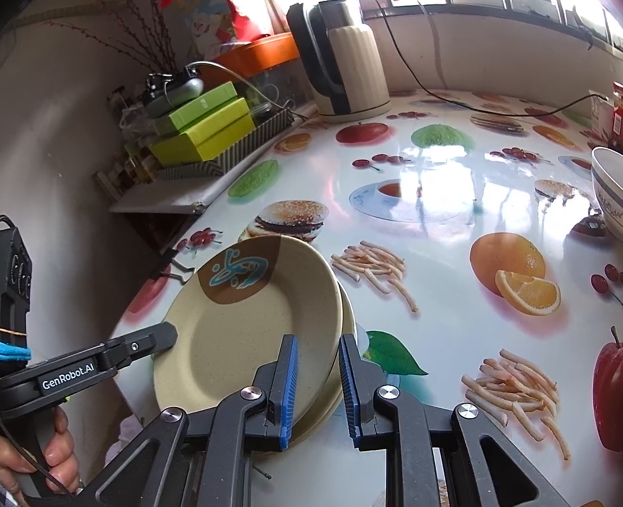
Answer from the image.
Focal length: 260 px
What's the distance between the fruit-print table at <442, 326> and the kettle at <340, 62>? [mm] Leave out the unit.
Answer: 413
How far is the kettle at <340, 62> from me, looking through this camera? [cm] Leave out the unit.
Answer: 34.4
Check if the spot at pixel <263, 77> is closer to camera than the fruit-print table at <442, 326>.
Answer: no
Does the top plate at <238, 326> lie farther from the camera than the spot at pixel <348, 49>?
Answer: no
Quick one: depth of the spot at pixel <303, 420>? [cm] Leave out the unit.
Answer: 11.0
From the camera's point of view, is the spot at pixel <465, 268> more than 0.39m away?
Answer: no
